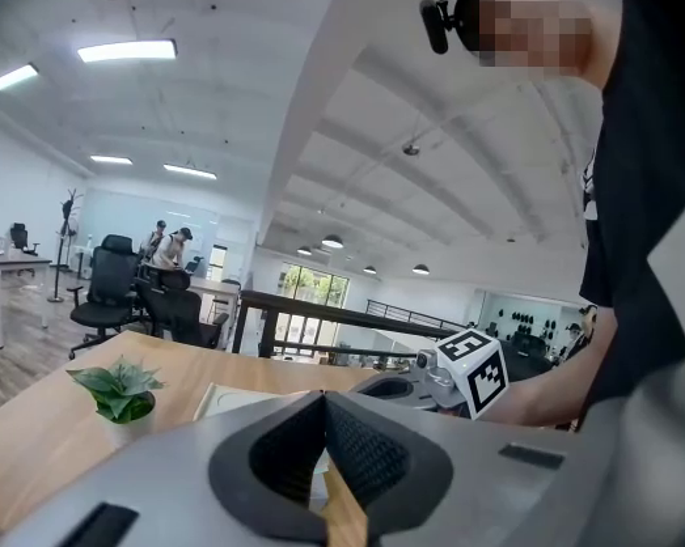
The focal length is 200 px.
What is the distance between the camera and the point at [449, 210]?
Answer:
Around 4.72m
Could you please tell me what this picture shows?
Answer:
It shows a wide-angle view from a gripper over a wooden table in a bright office, with a person standing at the right beside another device that carries a black-and-white marker cube.
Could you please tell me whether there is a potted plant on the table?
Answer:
Yes, there is a potted plant on the table.
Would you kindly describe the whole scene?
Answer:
A gripper with dark, textured fingers is in the foreground, above a wooden table with a potted plant on it. A person in dark clothing stands at the right, near a device with a black-and-white patterned cube. Behind them is a bright, white-walled office with black chairs, desks, a dark railing and a couple of people in the background.
Work out how far the point at [372, 195] is from the point @ [297, 308].
Answer:
Around 4.73m
